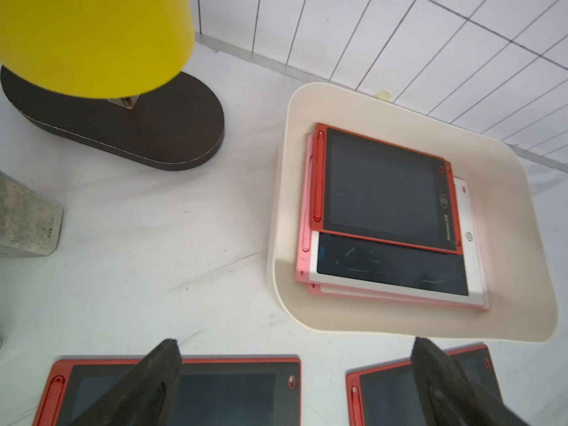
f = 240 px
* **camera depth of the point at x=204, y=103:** 29.6 cm
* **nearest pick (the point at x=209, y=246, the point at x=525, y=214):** The point at x=209, y=246
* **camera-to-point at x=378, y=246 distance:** 30.9 cm
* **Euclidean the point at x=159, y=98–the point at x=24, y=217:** 16.8 cm
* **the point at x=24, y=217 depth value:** 19.3 cm
